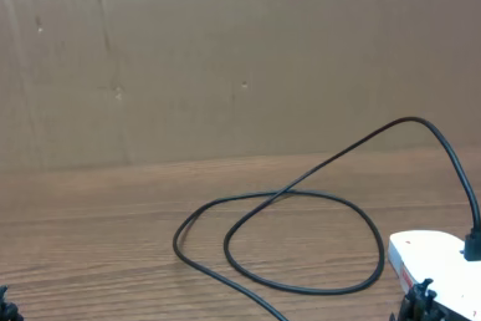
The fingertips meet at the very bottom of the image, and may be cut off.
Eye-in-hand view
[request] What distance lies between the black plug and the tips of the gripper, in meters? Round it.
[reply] About 0.28 m from the black plug.
